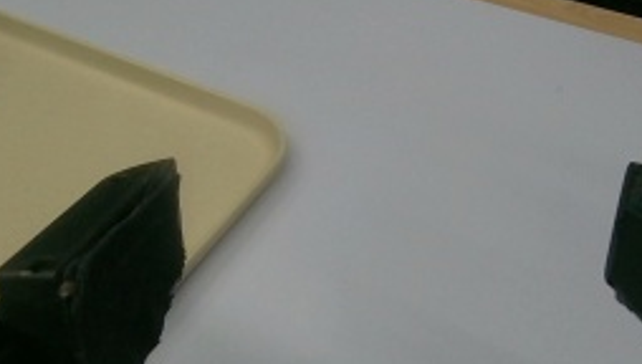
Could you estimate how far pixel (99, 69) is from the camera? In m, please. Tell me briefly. Roughly 0.330 m from the viewpoint.
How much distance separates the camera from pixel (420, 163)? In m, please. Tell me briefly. 0.291 m or so.
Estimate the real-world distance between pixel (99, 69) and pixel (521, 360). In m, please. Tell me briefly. Approximately 0.276 m.
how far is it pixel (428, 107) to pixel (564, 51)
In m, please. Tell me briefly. roughly 0.131 m
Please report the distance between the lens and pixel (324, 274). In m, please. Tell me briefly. Roughly 0.237 m.
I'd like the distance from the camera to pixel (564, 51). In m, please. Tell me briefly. Pixel (564, 51) sits about 0.382 m away.
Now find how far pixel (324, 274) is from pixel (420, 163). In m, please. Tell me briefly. That's roughly 0.090 m.
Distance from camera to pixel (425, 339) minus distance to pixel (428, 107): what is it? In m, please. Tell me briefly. I'd say -0.111 m.
